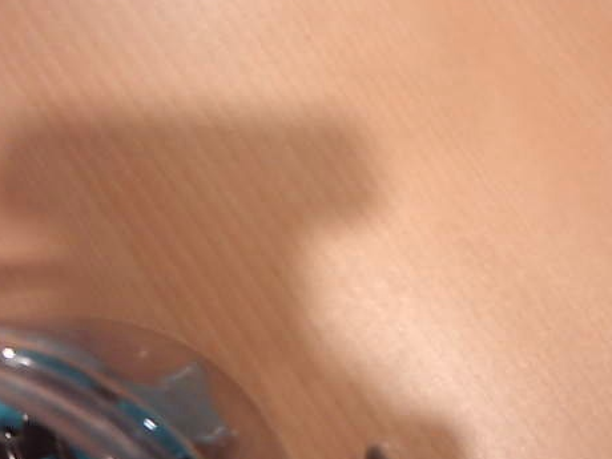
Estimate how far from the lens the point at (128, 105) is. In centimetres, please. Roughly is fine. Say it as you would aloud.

Thirteen centimetres.

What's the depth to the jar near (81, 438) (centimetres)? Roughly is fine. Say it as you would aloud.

Twelve centimetres.

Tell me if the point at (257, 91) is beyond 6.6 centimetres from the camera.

Yes.

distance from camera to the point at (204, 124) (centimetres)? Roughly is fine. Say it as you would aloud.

Thirteen centimetres.

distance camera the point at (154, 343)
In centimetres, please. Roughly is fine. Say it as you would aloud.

Thirteen centimetres.

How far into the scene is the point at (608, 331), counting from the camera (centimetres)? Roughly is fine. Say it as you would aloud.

Thirteen centimetres.

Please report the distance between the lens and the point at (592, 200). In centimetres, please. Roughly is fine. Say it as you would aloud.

Thirteen centimetres.

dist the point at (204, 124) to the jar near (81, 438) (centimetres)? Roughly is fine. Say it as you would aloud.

Seven centimetres.

